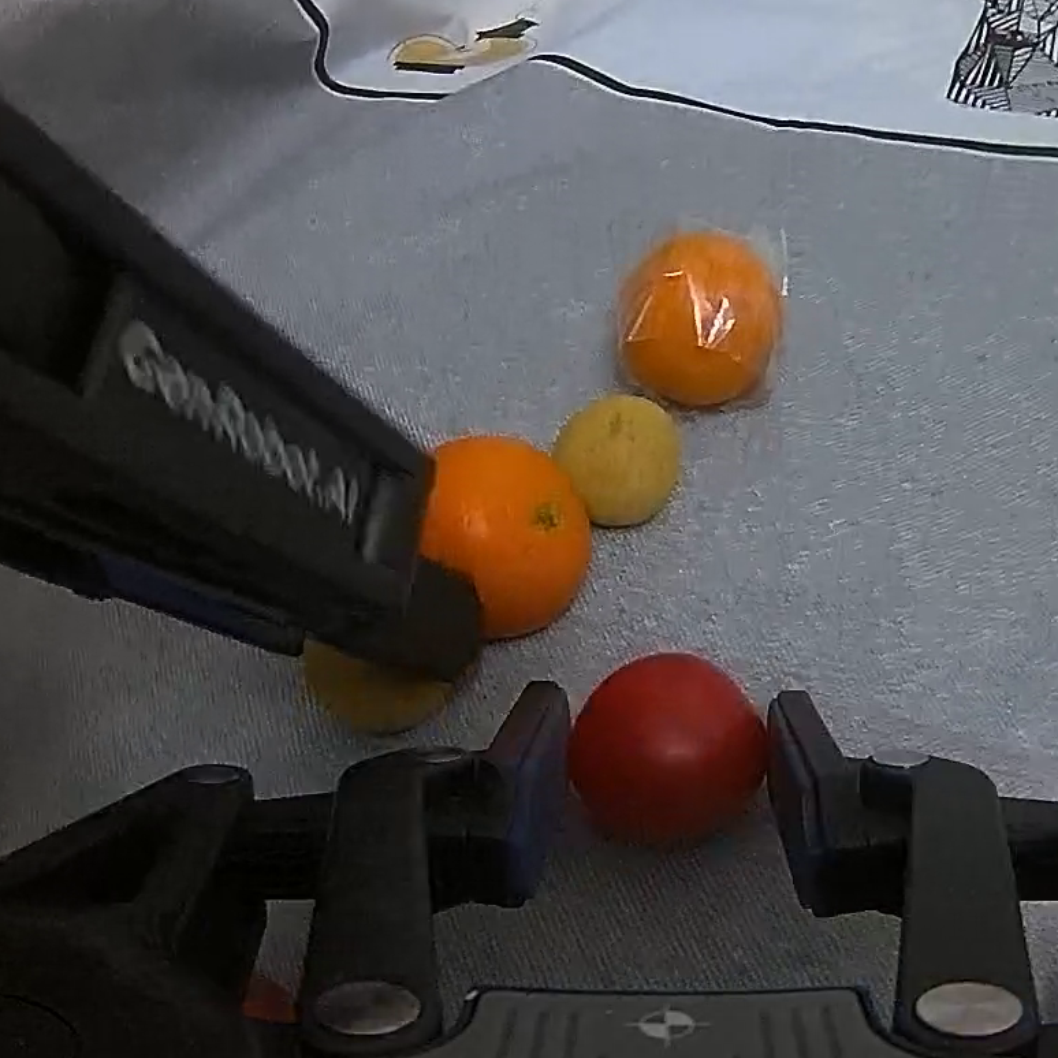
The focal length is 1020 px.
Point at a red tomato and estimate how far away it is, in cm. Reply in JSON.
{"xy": [667, 755], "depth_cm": 13.3}
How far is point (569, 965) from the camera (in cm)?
15.2
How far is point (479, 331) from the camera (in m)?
0.262
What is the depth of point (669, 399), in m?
0.233
